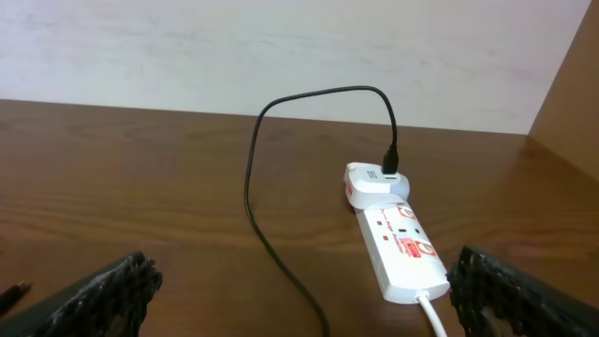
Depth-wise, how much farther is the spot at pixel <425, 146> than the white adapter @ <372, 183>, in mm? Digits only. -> 208
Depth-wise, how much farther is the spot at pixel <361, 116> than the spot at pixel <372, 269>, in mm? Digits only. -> 329
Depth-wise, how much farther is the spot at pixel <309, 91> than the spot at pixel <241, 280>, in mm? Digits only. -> 314
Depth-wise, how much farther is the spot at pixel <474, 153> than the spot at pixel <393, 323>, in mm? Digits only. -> 289
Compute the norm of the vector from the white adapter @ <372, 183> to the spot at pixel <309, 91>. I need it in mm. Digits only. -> 309
